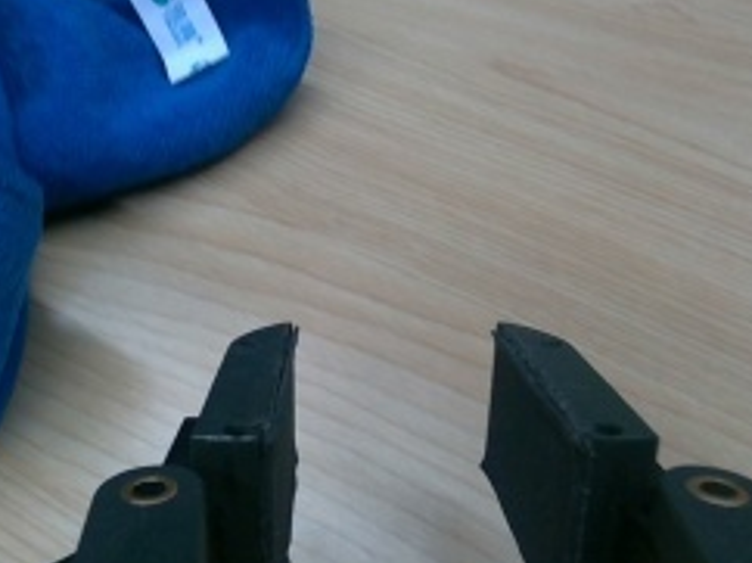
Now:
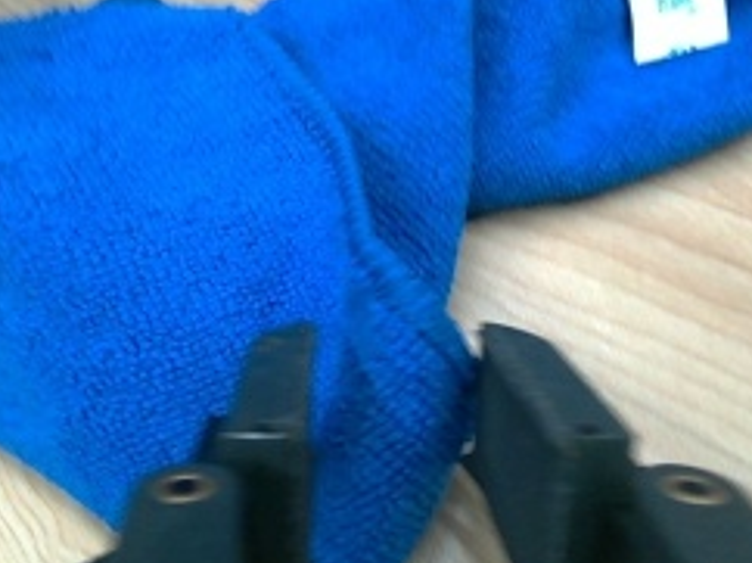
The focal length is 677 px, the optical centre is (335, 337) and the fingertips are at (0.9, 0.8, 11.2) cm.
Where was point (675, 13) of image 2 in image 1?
[190, 44]
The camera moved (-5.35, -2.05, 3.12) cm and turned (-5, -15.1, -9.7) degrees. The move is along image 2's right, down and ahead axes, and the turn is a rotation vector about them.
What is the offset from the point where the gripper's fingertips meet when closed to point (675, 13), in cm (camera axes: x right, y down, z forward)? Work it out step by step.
In image 1: (190, 44)
Lens distortion: small
With the camera's turn undone = (190, 44) rotated by (5, 15.1, 9.7) degrees = (425, -31)
Shift in x = 425 - 675 = -250 px
Pixels from centre = 425 - 335 = 90 px
Depth = (focal length * move right - pixels from centre * move ahead) / shift = (677 * (-5.35) - 90 * 3.12) / (-250) = (-3621.95 - 280.8) / (-250) = -3902.75 / (-250) = 15.6 cm
Right of the camera = (x - centre x) * depth / focal length = (675 - 335) * 15.6 / 677 = 7.8 cm
Down from the camera = (y - centre y) * depth / focal length = (13 - 337) * 15.6 / 677 = -7.5 cm
Offset = (right, down, depth) - fingertips = (7.8, -7.5, 15.6) - (0.9, 0.8, 11.2) = (6.9, -8.3, 4.4) cm
Between the fingers? no
